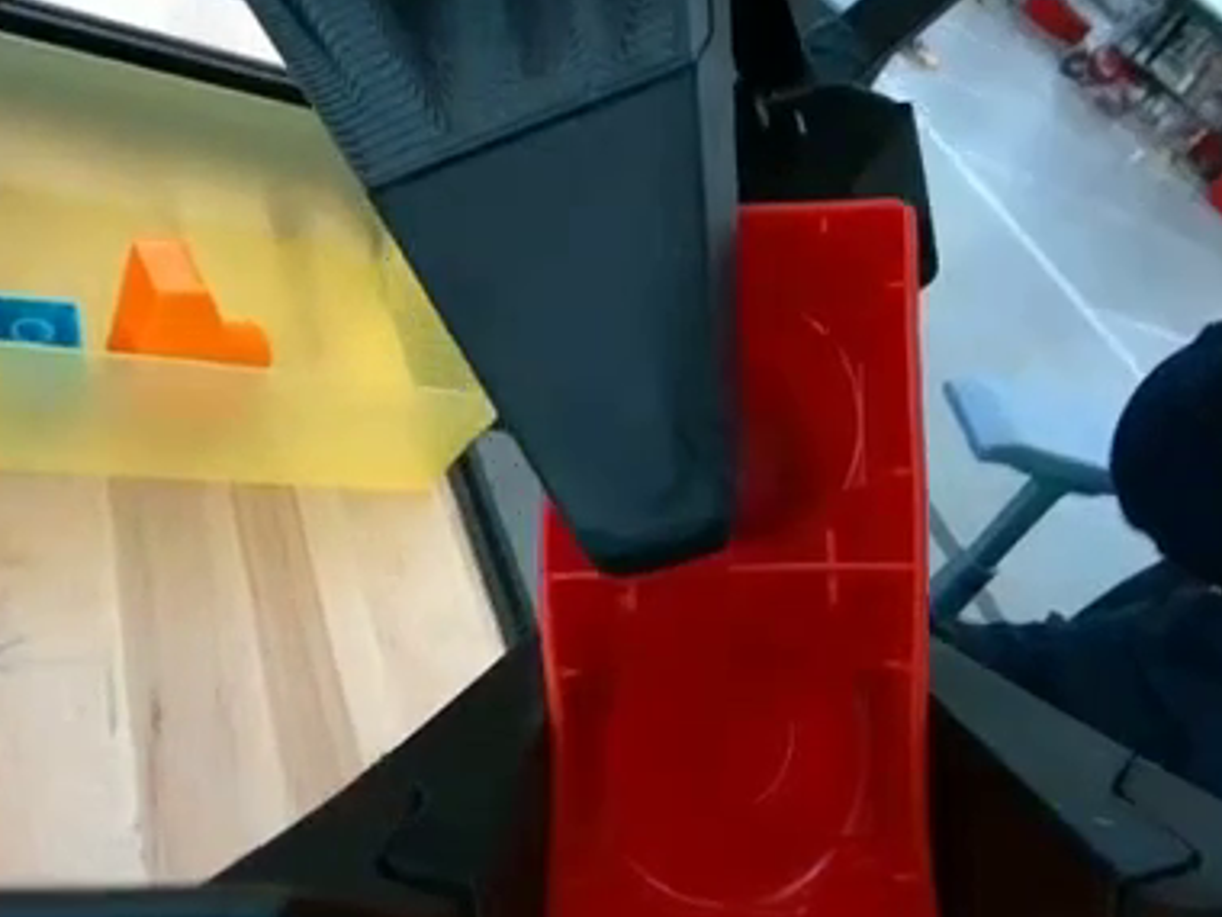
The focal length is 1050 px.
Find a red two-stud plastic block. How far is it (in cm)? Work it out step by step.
Pixel: (731, 664)
Endpoints: (541, 597), (924, 591)
Span in pixels = sqrt((924 - 541)^2 + (597 - 591)^2) = 383 px
Actual span: about 3.0 cm
Depth = focal length * actual span / span in pixels = 1050 * 3.0 / 383 = 8.2 cm
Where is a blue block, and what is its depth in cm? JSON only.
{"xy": [24, 316], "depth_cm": 38.5}
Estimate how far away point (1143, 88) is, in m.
4.791
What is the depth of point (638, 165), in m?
0.074
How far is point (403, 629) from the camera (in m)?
0.401
